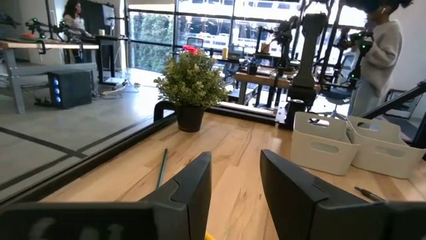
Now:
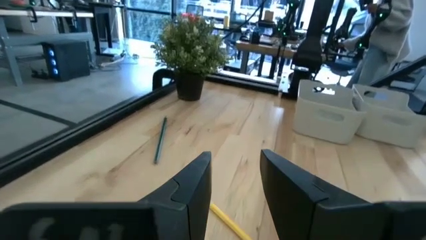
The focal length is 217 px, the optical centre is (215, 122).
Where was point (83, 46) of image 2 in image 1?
[87, 75]
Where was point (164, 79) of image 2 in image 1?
[165, 111]
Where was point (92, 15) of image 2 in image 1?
[98, 47]
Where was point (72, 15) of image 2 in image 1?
[79, 47]
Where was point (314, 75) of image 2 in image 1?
[309, 106]
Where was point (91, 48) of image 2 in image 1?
[94, 77]
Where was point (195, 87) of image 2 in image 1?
[195, 119]
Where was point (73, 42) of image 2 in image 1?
[78, 72]
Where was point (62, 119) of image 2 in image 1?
[62, 146]
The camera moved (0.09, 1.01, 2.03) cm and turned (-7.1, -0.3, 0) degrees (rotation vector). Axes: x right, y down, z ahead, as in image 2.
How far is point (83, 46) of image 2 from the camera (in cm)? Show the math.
In image 1: (87, 75)
Lens distortion: small
With the camera's turn undone = (87, 75) rotated by (7.1, 0.3, 0) degrees = (84, 46)
Shift in x = 84 - 83 = 1 px, too small to triangulate
Depth by eye ~ 336.8 cm
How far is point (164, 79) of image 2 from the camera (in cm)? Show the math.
In image 1: (165, 111)
Lens distortion: small
With the camera's turn undone = (165, 111) rotated by (7.1, 0.3, 0) degrees = (165, 84)
Shift in y = 84 - 79 = 5 px, too small to triangulate
Depth by eye ~ 69.8 cm
